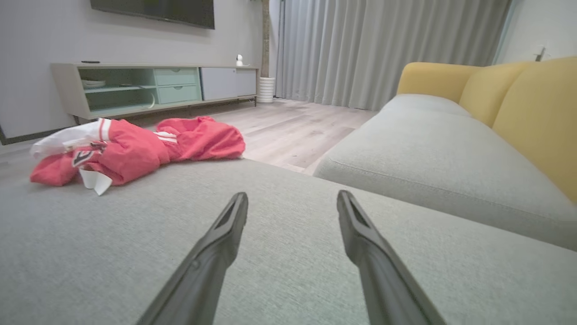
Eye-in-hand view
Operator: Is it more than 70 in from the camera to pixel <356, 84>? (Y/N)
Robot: Y.
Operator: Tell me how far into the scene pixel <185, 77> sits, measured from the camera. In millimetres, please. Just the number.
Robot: 2072
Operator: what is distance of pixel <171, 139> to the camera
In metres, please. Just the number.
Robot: 0.387
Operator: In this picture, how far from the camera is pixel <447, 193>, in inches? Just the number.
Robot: 17.6
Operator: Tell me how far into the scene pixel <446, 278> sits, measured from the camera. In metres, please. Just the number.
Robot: 0.183
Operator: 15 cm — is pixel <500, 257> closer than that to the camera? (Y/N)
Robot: N.
